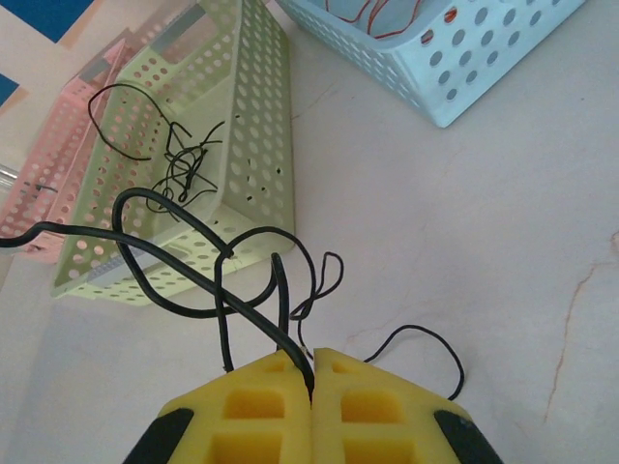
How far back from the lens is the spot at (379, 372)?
The camera depth at the spot at (379, 372) is 7.8 centimeters.
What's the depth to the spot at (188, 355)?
From the viewpoint of this photo, the spot at (188, 355) is 30.6 centimeters away.
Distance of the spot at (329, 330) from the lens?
The camera depth at the spot at (329, 330) is 23.7 centimeters.
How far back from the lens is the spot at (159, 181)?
The spot at (159, 181) has a depth from the camera of 43.7 centimeters.
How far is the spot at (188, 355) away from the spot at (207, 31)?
The spot at (207, 31) lies at a distance from the spot at (188, 355) of about 33.5 centimeters.
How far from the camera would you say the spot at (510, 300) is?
The distance from the camera to the spot at (510, 300) is 18.4 centimeters.
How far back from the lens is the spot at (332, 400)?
The spot at (332, 400) is at a depth of 6.7 centimeters.
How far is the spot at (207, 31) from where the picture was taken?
The estimated depth of the spot at (207, 31) from the camera is 41.0 centimeters.
